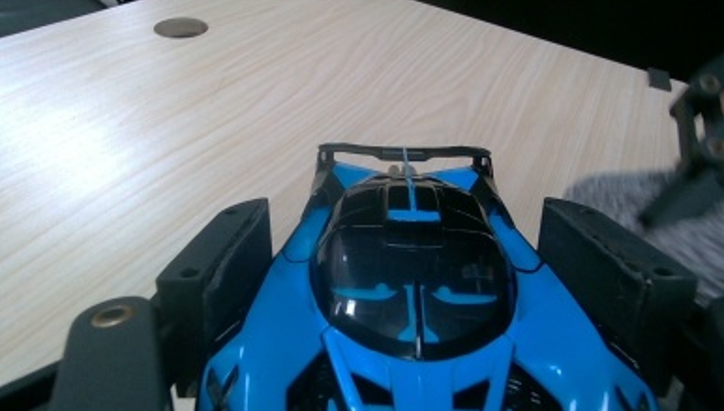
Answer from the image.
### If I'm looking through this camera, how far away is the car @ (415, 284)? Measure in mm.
About 71 mm from the camera.

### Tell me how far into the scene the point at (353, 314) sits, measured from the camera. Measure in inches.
2.7 in from the camera.

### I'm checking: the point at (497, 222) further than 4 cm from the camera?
yes

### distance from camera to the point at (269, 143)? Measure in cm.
The point at (269, 143) sits about 28.1 cm away.

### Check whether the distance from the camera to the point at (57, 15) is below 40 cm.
no

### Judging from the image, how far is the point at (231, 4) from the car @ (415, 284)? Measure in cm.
That's roughly 46.6 cm.

